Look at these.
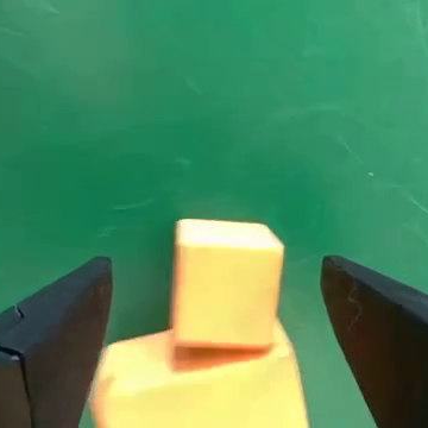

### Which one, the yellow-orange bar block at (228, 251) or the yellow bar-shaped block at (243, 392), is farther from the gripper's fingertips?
The yellow bar-shaped block

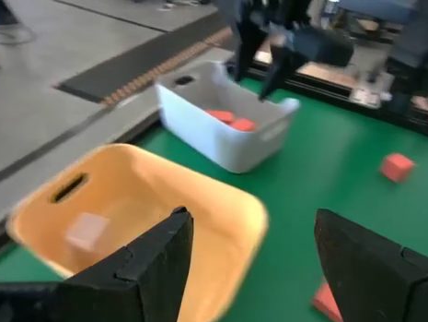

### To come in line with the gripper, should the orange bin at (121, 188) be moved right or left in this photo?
Right

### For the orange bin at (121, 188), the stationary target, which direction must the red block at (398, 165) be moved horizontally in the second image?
Left

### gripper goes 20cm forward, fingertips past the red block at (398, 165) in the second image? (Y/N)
N

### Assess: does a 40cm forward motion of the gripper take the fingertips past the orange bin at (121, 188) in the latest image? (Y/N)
Y

